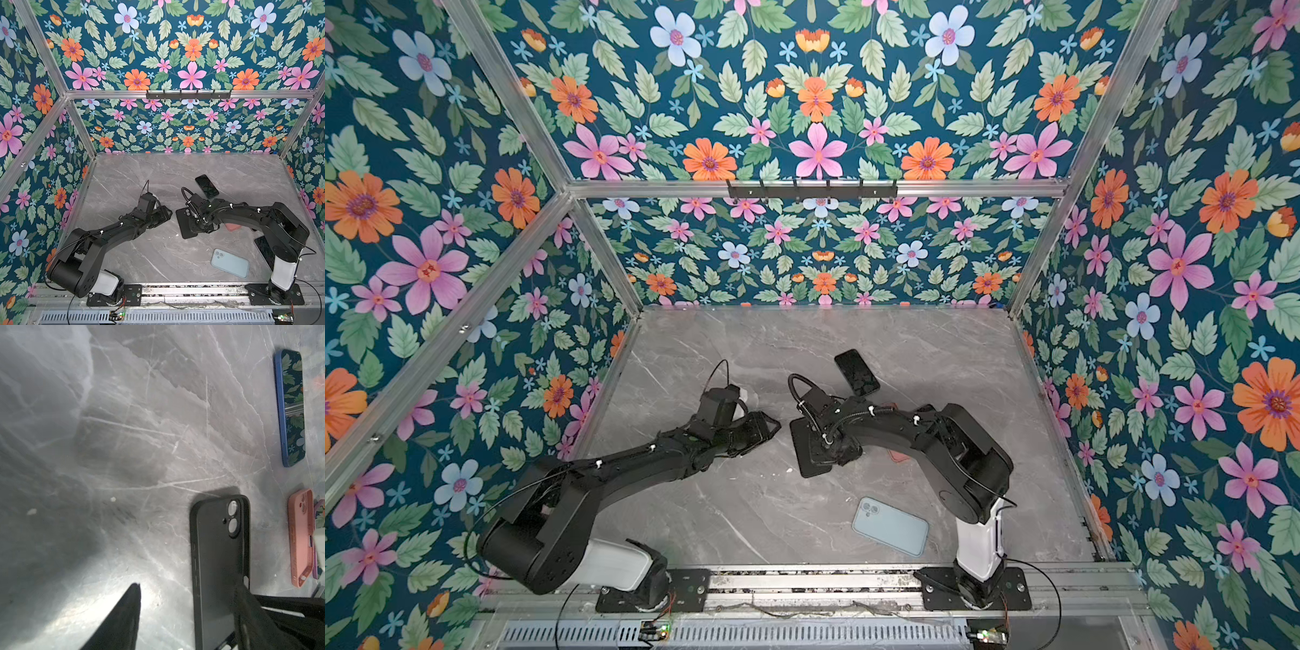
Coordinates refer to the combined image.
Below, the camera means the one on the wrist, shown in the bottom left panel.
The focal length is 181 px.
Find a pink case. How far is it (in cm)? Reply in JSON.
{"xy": [302, 535], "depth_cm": 32.5}
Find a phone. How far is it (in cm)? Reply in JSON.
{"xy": [290, 409], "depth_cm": 25.9}
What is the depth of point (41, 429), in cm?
9.3
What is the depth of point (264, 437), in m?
0.23
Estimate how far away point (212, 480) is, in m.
0.17
